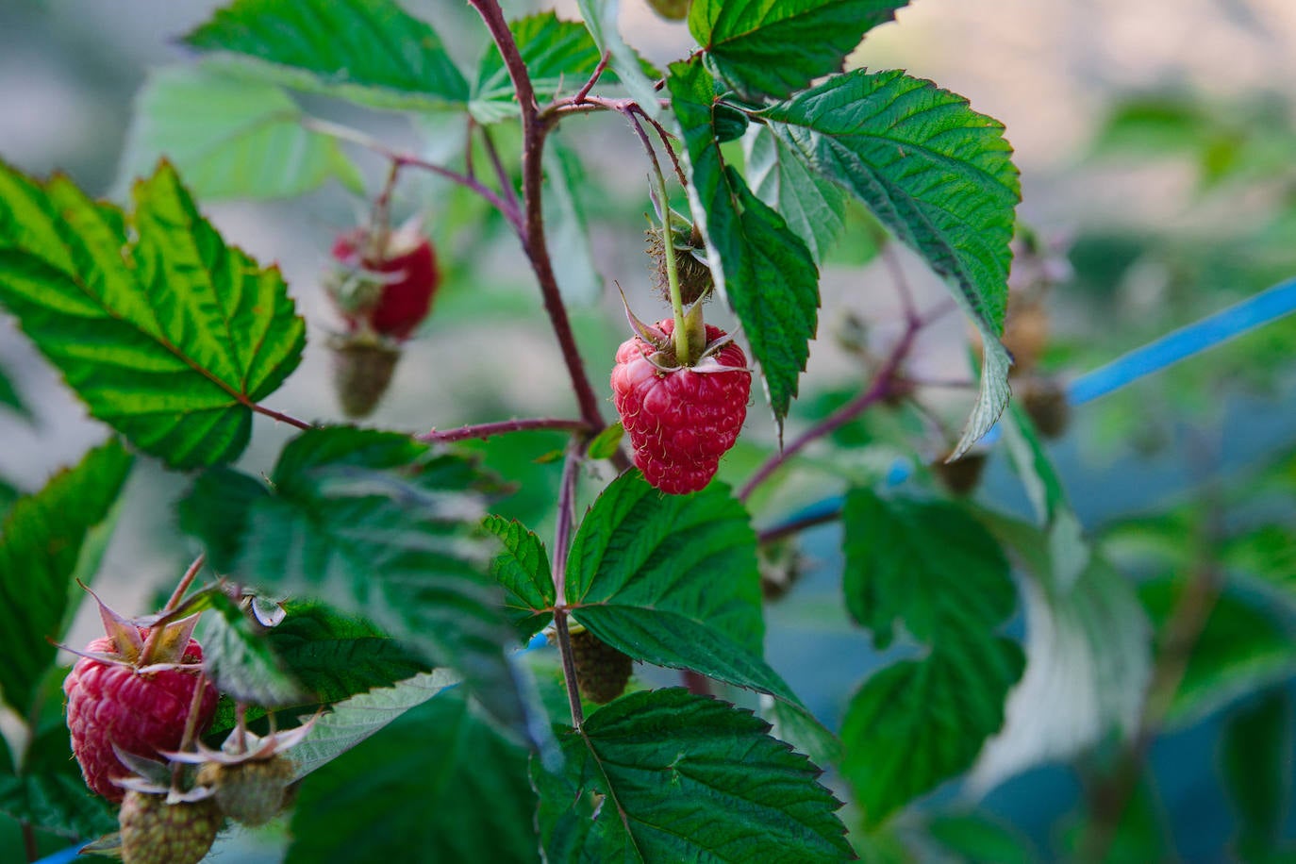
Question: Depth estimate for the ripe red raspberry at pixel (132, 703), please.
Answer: About 19.1 centimeters.

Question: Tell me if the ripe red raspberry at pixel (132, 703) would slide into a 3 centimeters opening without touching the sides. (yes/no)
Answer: Yes.

